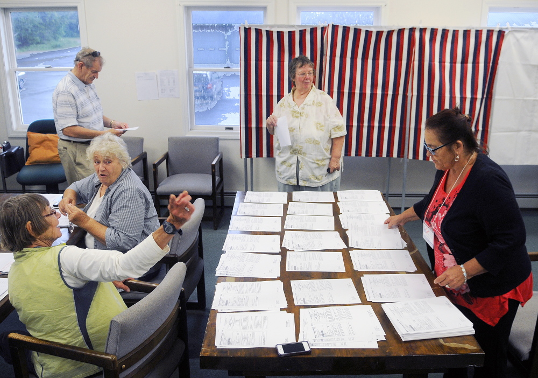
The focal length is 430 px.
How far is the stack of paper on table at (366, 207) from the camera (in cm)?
249.0
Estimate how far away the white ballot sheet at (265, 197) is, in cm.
268.6
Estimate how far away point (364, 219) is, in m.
2.312
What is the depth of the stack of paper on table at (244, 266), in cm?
183.3
